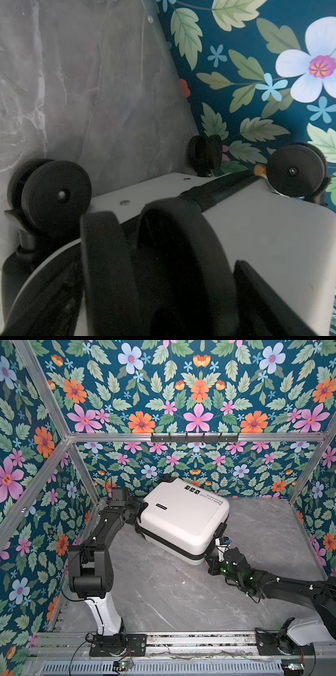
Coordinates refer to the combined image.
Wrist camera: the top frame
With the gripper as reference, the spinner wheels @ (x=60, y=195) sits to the left.
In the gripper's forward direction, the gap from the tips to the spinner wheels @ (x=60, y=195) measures 8.2 cm.
